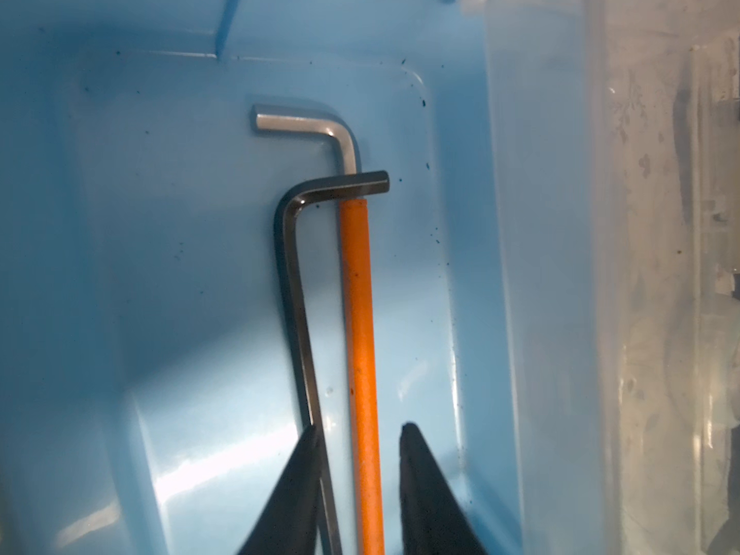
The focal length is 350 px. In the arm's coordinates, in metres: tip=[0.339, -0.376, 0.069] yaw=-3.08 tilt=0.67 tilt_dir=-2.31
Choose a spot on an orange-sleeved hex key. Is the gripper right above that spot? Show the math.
Orange-sleeved hex key: at (271, 118)
Going straight down, the gripper lands at: (295, 384)
Error right in the image ≈ -0.010 m
Error up in the image ≈ 0.093 m
Image right, in the arm's axes = (cos(yaw), sin(yaw)) = (cos(-3.08), sin(-3.08)) = (-0.998, -0.062)
Image up, in the arm's axes = (-sin(yaw), cos(yaw)) = (0.062, -0.998)
Move = error right · image right + error up · image up = -0.010 · (-0.998, -0.062) + 0.093 · (0.062, -0.998) = (0.016, -0.092) m
Target = tip + move = (0.339, -0.376) + (0.016, -0.092) = (0.355, -0.468) m
Distance to move = √(0.016² + (-0.092)²) = 0.093 m
Lined up (within 0.02 m)? 0.093 ≥ 0.02, so no
